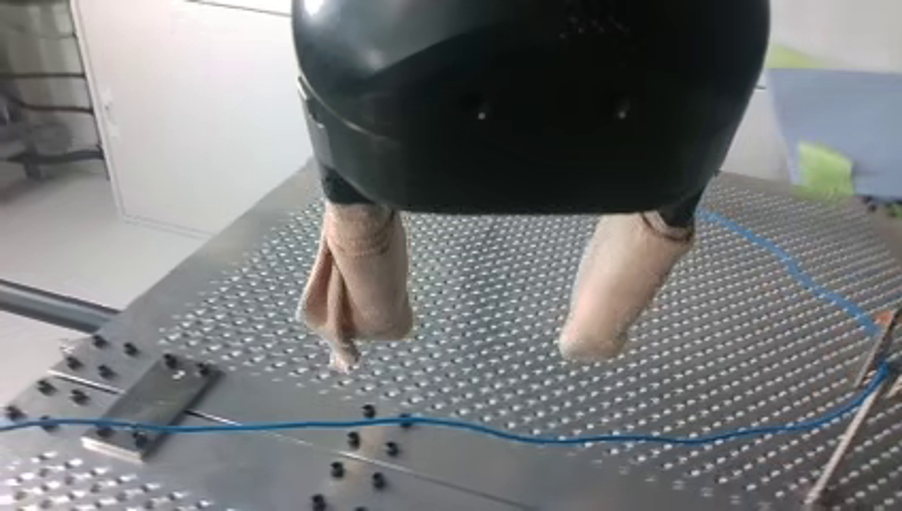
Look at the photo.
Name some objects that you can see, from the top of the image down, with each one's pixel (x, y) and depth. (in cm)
1. white cabinet: [201, 109], 172.5 cm
2. green tape: [826, 173], 99.4 cm
3. metal bar: [39, 305], 63.2 cm

